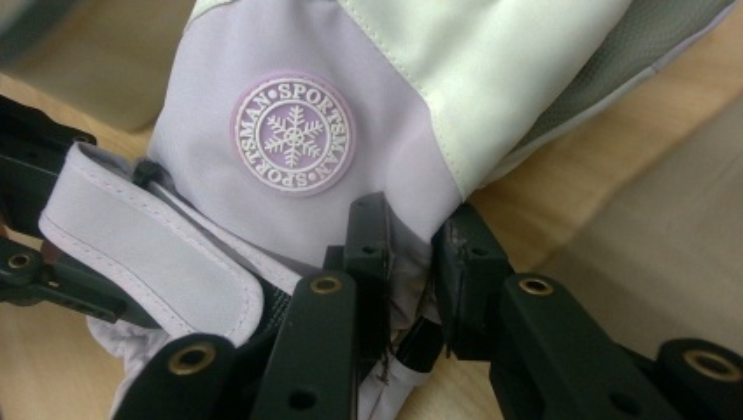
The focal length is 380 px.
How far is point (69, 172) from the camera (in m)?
0.112
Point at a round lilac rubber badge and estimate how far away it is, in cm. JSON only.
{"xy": [293, 133], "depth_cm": 9.3}
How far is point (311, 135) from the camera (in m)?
0.093
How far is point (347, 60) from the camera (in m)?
0.088
